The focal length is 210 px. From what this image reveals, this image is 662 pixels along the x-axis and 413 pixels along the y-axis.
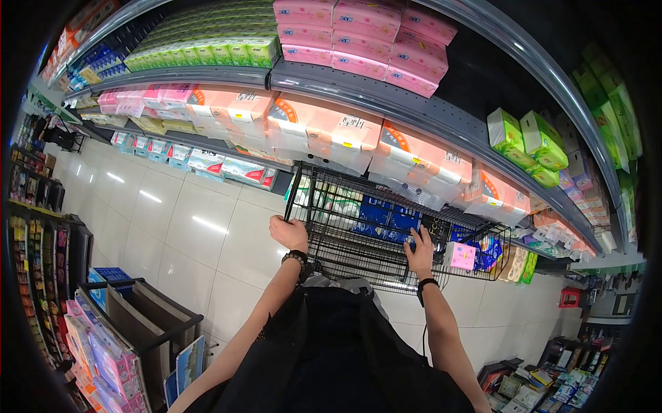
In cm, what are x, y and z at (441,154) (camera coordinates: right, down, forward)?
(30.3, -13.5, 49.9)

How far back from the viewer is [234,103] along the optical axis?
493 millimetres

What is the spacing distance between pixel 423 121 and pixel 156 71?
2.634ft

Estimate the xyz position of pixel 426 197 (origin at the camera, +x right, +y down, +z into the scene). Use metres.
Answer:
(0.314, -0.022, 0.631)

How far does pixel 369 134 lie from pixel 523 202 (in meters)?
0.618

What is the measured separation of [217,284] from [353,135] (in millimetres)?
1593

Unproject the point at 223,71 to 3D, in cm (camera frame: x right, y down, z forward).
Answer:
(-26.4, -33.9, 41.0)

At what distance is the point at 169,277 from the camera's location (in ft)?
4.801

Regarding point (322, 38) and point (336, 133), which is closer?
point (322, 38)

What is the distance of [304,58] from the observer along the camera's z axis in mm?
395

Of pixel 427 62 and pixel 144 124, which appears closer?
pixel 427 62

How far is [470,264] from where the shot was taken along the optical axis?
0.671 metres

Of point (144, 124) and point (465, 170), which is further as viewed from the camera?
point (144, 124)

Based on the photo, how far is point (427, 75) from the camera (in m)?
0.347

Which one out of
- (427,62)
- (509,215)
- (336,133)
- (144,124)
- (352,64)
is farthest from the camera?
(144,124)

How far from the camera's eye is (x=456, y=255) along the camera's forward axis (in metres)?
0.666

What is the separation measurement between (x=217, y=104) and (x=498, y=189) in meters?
0.886

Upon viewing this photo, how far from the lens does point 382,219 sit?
1.284 meters

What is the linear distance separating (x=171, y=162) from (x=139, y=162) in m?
0.550

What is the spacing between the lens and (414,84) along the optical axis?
387mm

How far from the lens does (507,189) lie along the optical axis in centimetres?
51.3

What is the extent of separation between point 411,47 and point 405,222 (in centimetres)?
113.3

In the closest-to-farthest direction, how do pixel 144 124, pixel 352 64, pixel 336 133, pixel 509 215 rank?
pixel 352 64, pixel 336 133, pixel 509 215, pixel 144 124
